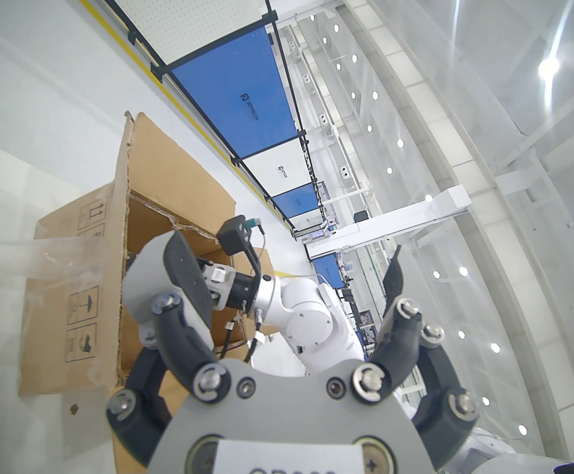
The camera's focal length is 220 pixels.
[request] By what amount is point [398, 65] deeper than point [508, 341]? A rough figure will do. Write numbers in words.
[reply] Two feet.
[request] What distance is point [280, 101] from the camera at? A rough figure will do. Write numbers in words.
[reply] Eight feet.
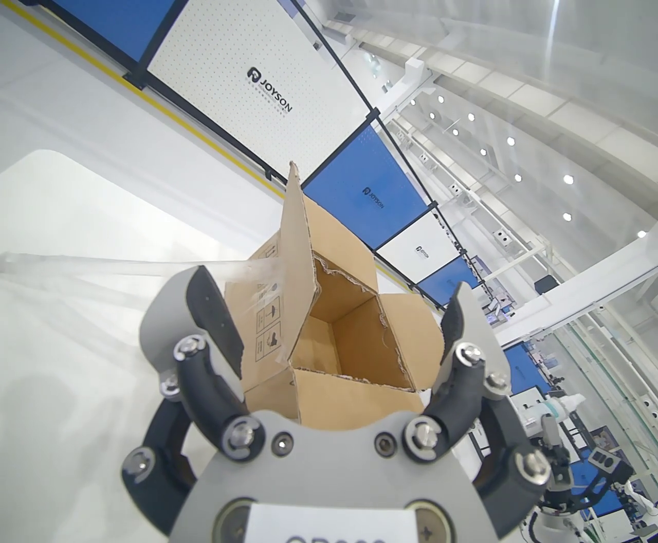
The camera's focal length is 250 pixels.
[request] By what amount is point [477, 73] deeper than point [314, 137]? A rough figure will do. Write numbers in words.
[reply] Eleven feet.
[request] What distance is point [519, 300] from the camera at? A rough figure will do. Write numbers in words.
[reply] Nineteen feet.
